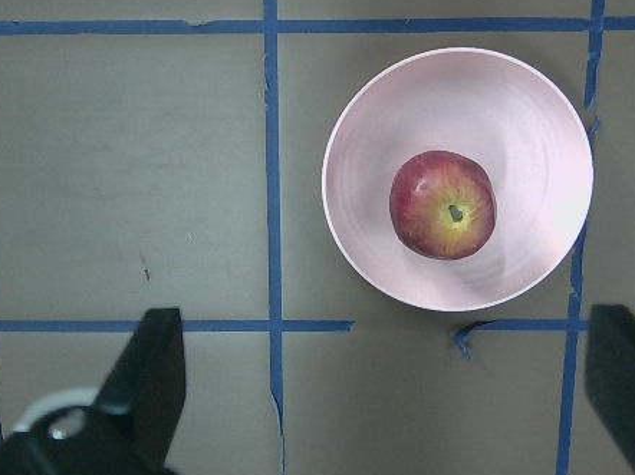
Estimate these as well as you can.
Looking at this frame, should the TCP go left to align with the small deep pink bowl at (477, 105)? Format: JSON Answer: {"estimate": false}
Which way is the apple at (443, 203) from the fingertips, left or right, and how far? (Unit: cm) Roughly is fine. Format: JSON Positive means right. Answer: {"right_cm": 5}
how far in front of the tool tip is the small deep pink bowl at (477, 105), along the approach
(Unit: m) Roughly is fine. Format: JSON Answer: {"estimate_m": 0.35}
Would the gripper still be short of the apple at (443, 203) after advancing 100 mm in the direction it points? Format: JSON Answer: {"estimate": true}
